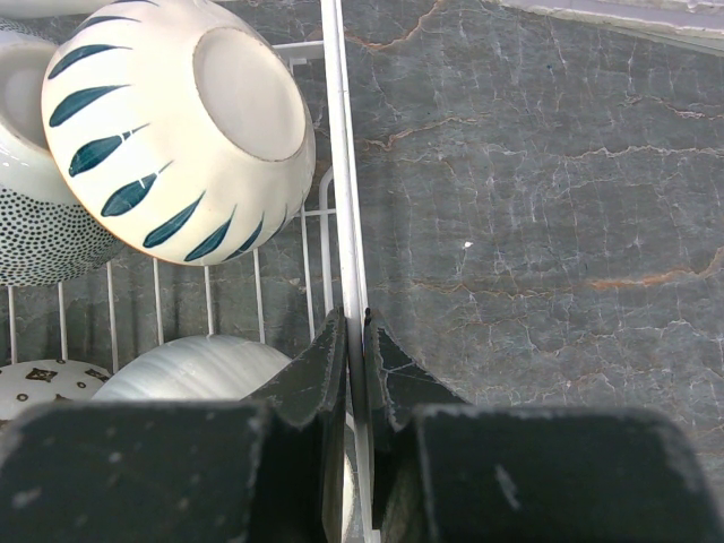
Query: Say how much deeper point (94,253) sits than point (111,195). Use centimetres.
Result: Around 4.1 cm, I think.
Query: What is the distance between the camera and point (278,154) (centimetres)?
Result: Point (278,154) sits about 16.0 cm away.
Query: How much is the distance from point (496,304) to point (706,398) (centimetres)?
Result: It's about 14.4 cm.
Query: Measured from the camera, is point (361,354) farther than point (496,304)?
Result: no
Query: How far from the camera would you say point (212,330) is (centimetres)?
Result: About 27.4 cm.
Query: Can you tell how far point (706,398) is from the camera (centimetres)?
Result: Its depth is about 27.3 cm.
